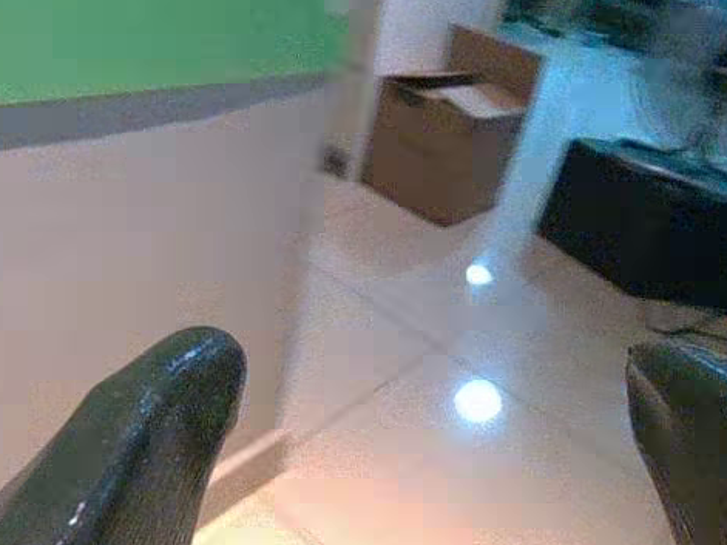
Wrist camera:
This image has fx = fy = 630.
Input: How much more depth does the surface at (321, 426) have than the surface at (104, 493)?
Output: 944 millimeters
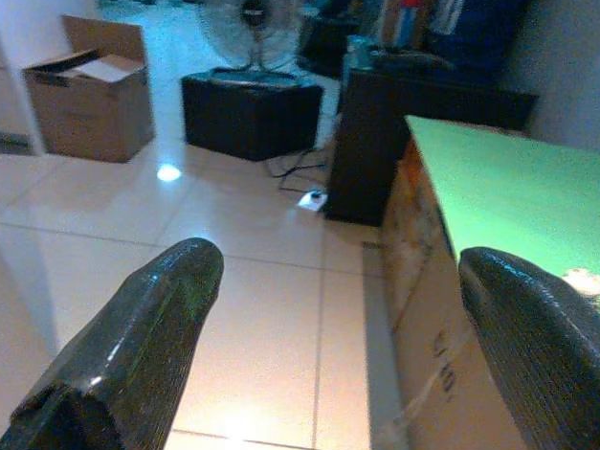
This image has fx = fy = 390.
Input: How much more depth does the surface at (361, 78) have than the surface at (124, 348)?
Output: 953 millimeters
